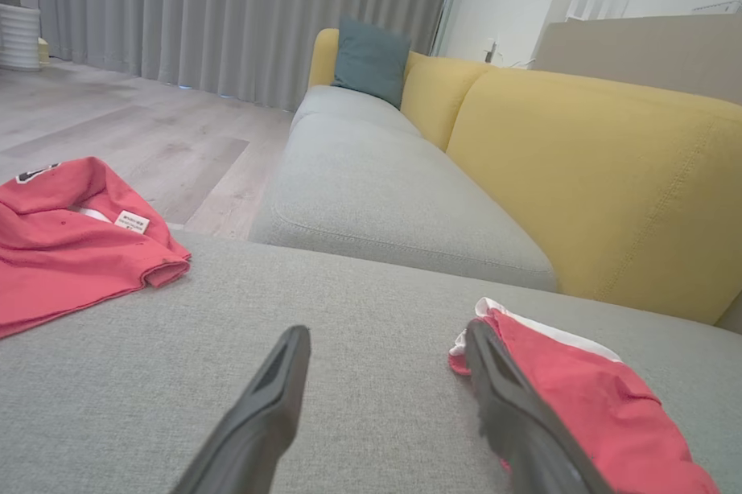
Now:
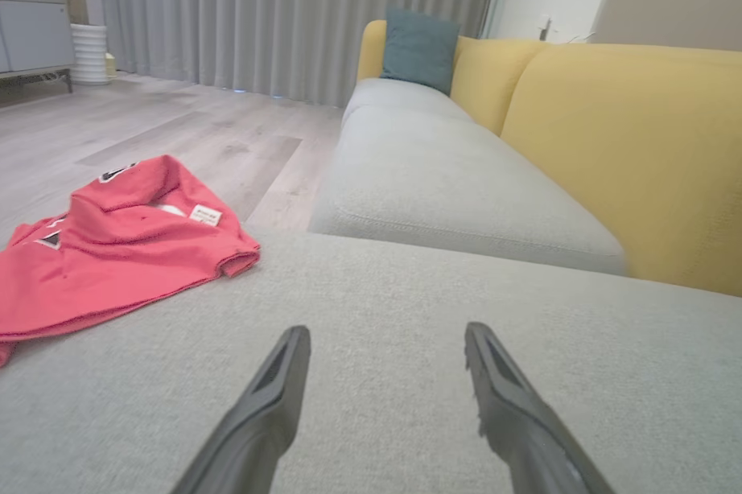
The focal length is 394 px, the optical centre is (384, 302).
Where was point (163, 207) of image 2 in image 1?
[86, 212]
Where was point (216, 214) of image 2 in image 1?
[144, 221]
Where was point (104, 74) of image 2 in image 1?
[35, 60]
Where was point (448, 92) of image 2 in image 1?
[398, 105]
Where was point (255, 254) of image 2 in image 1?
[185, 264]
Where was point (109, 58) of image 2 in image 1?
[41, 43]
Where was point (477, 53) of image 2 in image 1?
[426, 69]
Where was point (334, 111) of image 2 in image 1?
[284, 114]
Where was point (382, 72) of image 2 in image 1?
[334, 80]
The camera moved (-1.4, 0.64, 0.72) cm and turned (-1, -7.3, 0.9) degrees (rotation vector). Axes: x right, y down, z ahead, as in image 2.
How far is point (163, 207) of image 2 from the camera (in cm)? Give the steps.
Same point in image 1: (86, 212)
Lens distortion: too large to triangulate
Depth: about 38.9 cm
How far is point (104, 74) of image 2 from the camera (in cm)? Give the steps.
Same point in image 1: (35, 60)
Lens distortion: too large to triangulate
Depth: about 265.8 cm
